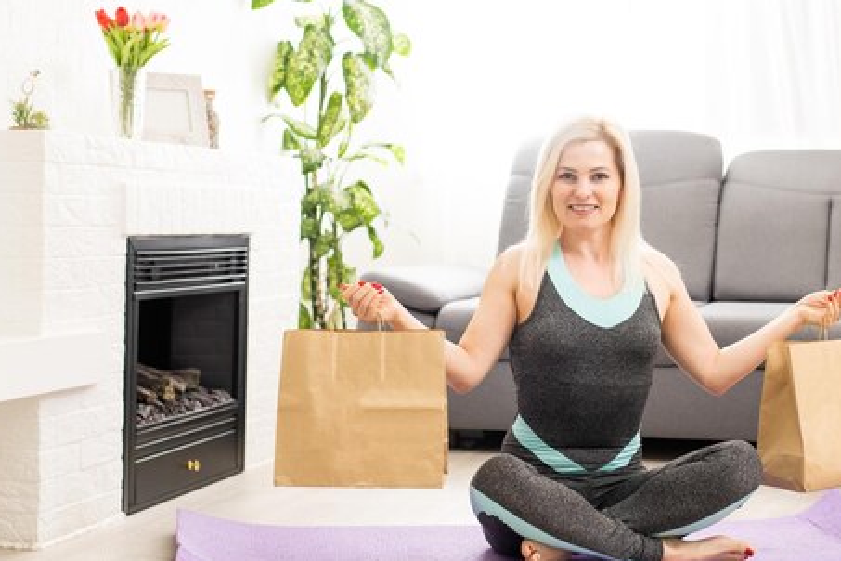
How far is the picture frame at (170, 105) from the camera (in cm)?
393.9
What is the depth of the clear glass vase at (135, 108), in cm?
359.8
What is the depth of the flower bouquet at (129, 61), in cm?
359.6
